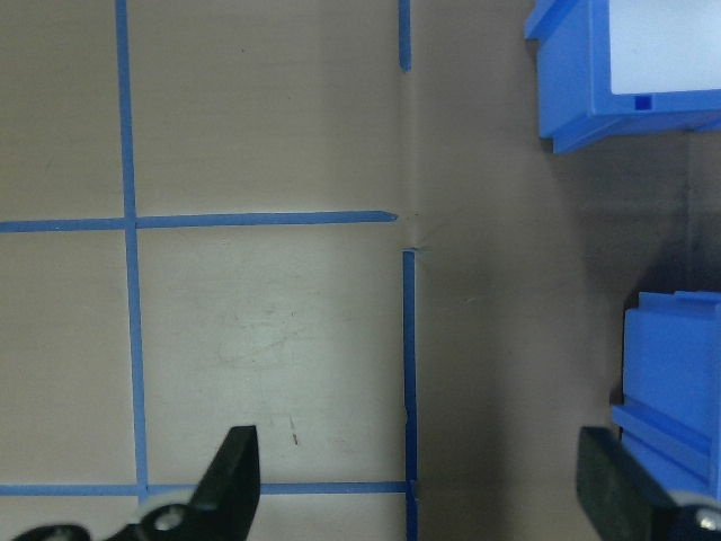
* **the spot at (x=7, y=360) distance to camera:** 18.1 inches.
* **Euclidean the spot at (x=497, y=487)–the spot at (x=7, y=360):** 17.6 inches.
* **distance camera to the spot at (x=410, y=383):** 17.8 inches.
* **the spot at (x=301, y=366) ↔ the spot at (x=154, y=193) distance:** 7.7 inches.
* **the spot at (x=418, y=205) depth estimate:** 17.4 inches.
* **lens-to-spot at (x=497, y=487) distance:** 17.9 inches.
